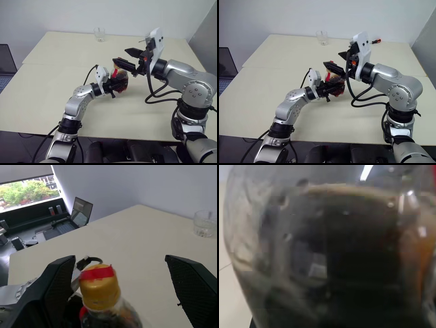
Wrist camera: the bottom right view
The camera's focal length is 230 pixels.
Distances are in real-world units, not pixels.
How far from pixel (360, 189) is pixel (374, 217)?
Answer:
0.8 inches
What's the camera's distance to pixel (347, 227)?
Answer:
4.8 inches
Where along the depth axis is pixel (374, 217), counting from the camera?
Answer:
5.2 inches
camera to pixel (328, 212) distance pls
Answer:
5.2 inches
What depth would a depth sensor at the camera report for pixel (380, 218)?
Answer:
5.2 inches
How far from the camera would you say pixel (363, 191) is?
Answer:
5.4 inches
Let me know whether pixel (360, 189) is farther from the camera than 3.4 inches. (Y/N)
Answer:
Y
